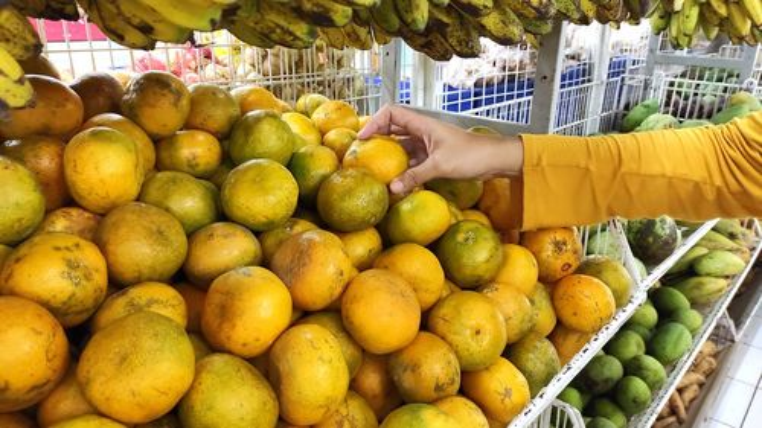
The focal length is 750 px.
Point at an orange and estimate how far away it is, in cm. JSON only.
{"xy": [130, 369], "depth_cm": 48.0}
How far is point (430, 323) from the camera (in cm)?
63.1
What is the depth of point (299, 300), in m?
0.579
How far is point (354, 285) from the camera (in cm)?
58.8
